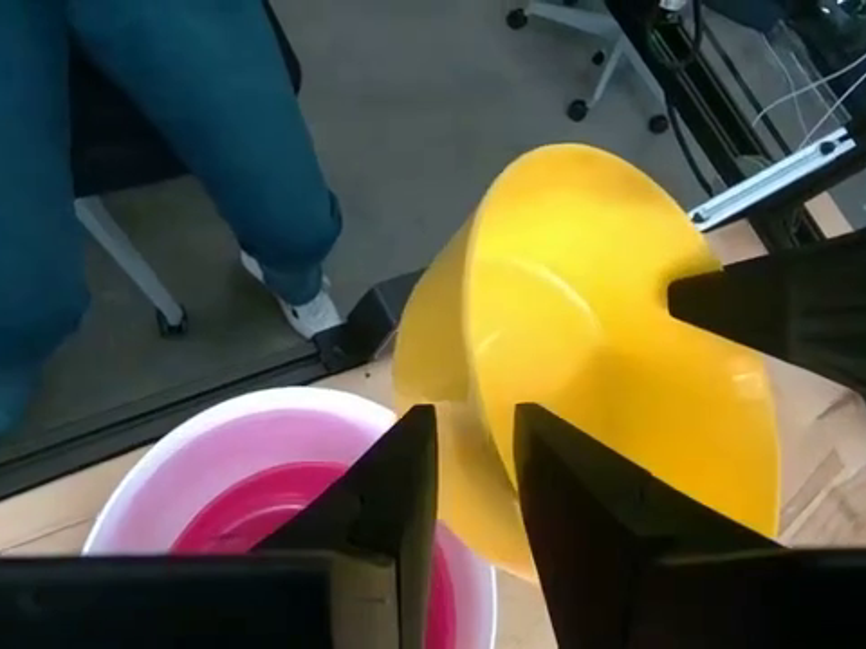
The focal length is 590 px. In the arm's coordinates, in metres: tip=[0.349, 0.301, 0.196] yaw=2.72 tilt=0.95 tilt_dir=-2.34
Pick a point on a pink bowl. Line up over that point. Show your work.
Pink bowl: pixel (246, 487)
Going straight down, the gripper lands at: (260, 564)
Offset right in the image ~ -0.017 m
Offset up in the image ~ 0.023 m
Image right, in the arm's axes = (cos(yaw), sin(yaw)) = (cos(2.72), sin(2.72)) = (-0.912, 0.409)
Image up, in the arm's axes = (-sin(yaw), cos(yaw)) = (-0.409, -0.912)
Move = offset right * image right + offset up * image up = -0.017 * (-0.912, 0.409) + 0.023 * (-0.409, -0.912) = (0.006, -0.028) m
New position = tip + move = (0.349, 0.301) + (0.006, -0.028) = (0.355, 0.273) m
Length of the move = sqrt(0.006**2 + (-0.028)**2) = 0.029 m
Already lined up (within 0.02 m)? 0.029 >= 0.02, so no
